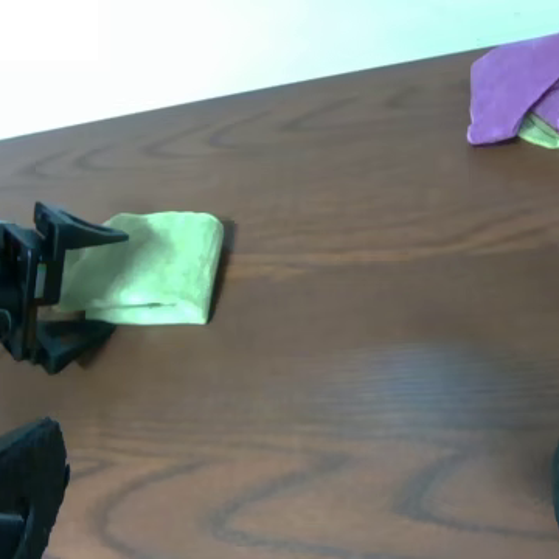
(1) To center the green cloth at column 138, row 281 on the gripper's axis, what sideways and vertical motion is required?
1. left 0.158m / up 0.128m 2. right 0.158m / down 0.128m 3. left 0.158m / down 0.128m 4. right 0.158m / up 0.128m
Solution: 3
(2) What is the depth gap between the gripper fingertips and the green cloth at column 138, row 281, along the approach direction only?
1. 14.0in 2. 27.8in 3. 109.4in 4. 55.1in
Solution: 1
